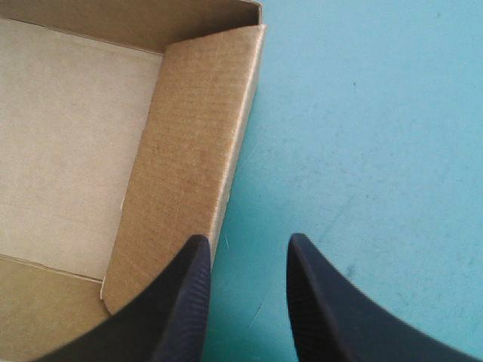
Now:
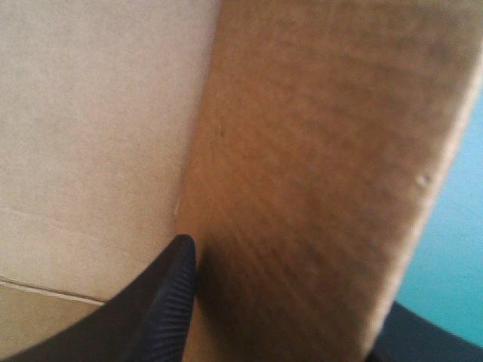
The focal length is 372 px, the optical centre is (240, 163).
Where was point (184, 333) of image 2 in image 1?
on the gripper
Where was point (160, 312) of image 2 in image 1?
on the gripper
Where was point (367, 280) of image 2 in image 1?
on the gripper
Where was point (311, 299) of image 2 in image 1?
on the gripper
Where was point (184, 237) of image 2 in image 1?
on the gripper
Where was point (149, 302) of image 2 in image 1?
on the gripper
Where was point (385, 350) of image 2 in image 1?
on the gripper
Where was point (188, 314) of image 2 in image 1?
on the gripper
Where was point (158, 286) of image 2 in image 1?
on the gripper
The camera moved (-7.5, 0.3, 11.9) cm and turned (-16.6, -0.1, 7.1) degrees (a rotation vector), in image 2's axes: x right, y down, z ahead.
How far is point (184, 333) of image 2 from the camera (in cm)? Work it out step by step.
Same point in image 1: it moves with the camera, so can't triangulate
Estimated depth ≈ 10.6 cm
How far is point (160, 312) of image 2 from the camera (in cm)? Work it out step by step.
Same point in image 1: it moves with the camera, so can't triangulate
Estimated depth ≈ 7.9 cm
